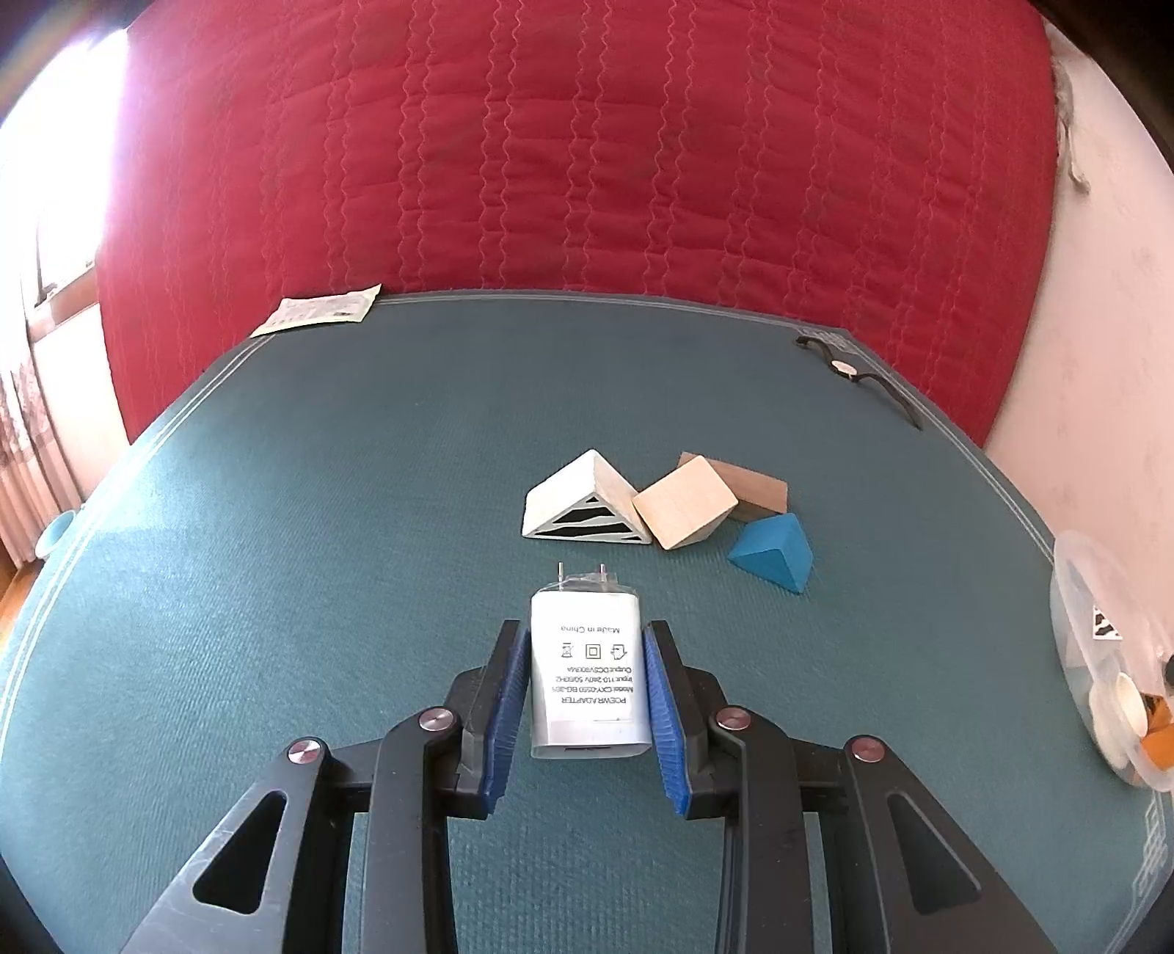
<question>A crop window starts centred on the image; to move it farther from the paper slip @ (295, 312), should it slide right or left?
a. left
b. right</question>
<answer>b. right</answer>
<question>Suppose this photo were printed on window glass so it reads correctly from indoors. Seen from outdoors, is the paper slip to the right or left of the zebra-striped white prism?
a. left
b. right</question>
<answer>b. right</answer>
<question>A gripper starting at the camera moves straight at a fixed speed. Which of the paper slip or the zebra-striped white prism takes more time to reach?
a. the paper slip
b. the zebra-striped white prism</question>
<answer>a. the paper slip</answer>
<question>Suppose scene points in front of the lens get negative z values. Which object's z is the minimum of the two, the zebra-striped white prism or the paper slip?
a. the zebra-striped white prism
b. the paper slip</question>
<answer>b. the paper slip</answer>
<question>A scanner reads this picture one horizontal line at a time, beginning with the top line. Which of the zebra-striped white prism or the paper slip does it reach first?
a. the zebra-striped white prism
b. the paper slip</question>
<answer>b. the paper slip</answer>
